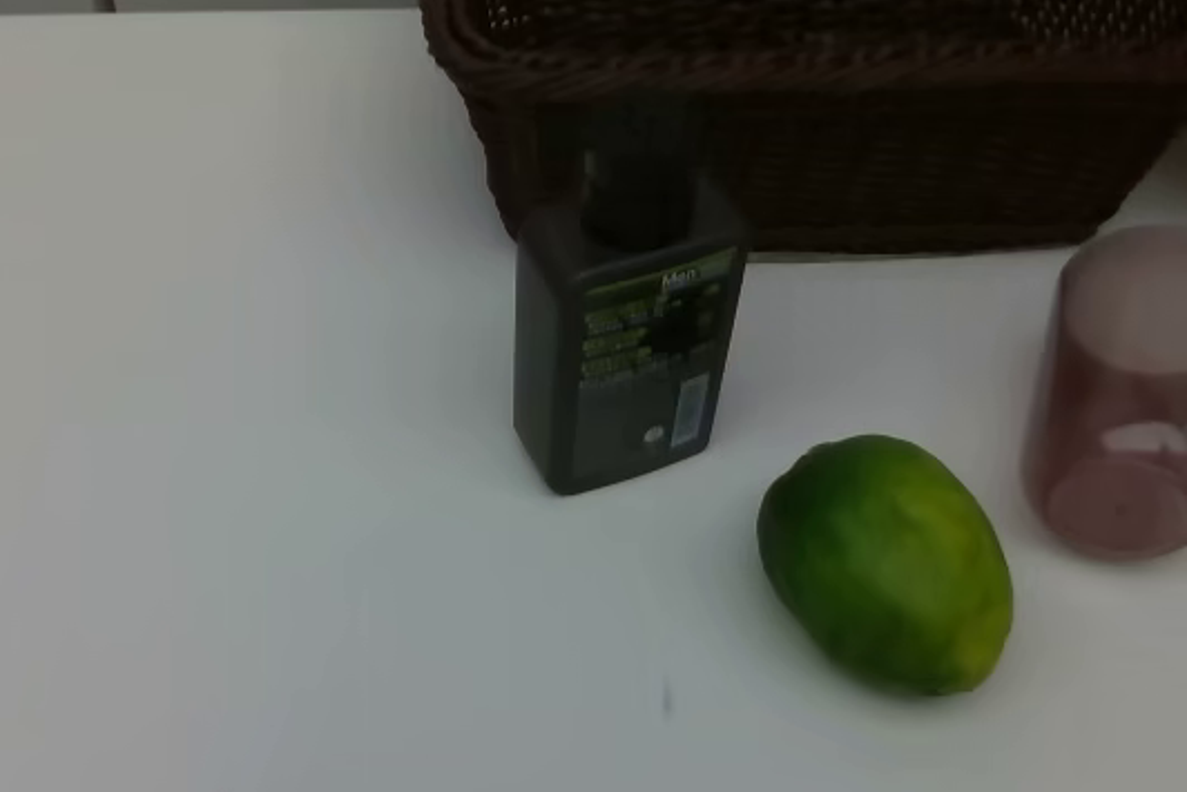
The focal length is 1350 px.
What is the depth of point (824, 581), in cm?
33.7
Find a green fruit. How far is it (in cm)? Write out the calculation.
Pixel: (882, 554)
Endpoints: (796, 463), (990, 672)
Apparent span = √((990 − 796)² + (672 − 463)²) = 285 px
True span ≈ 7.1 cm
Distance from the camera = focal length × true span / apparent span = 1350 × 7.1 / 285 = 33.6 cm
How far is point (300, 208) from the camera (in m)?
0.49
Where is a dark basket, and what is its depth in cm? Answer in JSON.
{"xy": [882, 123], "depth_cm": 40.9}
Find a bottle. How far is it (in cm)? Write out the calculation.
Pixel: (630, 268)
Endpoints: (519, 292), (738, 298)
Apparent span = √((738 − 519)² + (298 − 292)²) = 219 px
True span ≈ 5.6 cm
Distance from the camera = focal length × true span / apparent span = 1350 × 5.6 / 219 = 34.5 cm
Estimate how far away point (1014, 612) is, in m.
0.37
